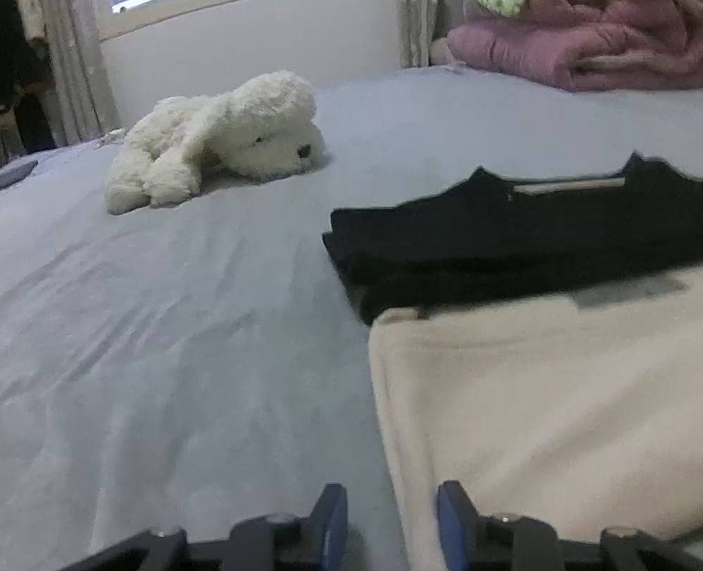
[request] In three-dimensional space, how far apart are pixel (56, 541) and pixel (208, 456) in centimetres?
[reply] Roughly 7.4 centimeters.
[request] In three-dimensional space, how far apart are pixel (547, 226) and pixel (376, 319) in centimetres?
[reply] Roughly 13.5 centimeters.
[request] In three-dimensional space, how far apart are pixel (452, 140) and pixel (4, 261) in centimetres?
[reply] Roughly 54.6 centimeters.
